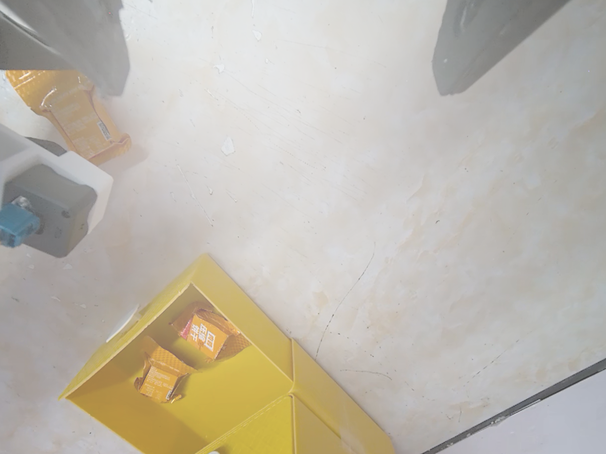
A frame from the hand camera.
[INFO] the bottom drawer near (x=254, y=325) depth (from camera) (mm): 304
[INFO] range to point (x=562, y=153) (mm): 304
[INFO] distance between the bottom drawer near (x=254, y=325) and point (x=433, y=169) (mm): 208
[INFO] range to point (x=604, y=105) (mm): 293
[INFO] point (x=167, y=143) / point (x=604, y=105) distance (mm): 362
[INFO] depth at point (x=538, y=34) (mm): 273
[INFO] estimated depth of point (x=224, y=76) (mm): 270
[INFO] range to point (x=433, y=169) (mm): 303
